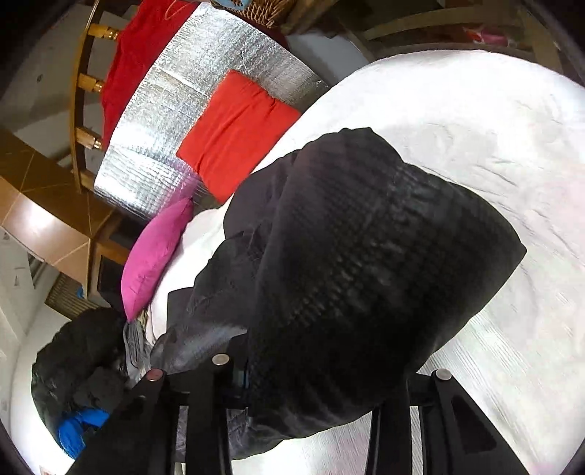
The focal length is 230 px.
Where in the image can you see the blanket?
(494, 128)

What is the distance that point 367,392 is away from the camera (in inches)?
2.46

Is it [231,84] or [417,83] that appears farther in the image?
[231,84]

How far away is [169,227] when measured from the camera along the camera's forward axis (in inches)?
23.85

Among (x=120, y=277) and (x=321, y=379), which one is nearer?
(x=321, y=379)

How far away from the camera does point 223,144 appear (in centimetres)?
64.8

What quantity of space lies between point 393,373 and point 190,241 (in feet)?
2.009

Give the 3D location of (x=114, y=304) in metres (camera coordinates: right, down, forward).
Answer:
(-0.771, 0.202, 0.711)

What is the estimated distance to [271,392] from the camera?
7.0 cm

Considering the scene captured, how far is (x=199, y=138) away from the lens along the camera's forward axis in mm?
689

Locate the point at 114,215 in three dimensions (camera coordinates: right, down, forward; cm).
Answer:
(-89.7, -20.6, 82.5)

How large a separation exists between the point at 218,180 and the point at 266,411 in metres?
0.728

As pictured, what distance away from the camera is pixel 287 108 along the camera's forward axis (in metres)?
0.580

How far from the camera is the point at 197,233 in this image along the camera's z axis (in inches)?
23.03

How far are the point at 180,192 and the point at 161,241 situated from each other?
17.72 inches

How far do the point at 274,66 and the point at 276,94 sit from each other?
11.8 cm

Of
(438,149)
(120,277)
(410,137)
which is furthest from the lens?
(120,277)

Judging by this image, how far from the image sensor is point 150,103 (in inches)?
22.88
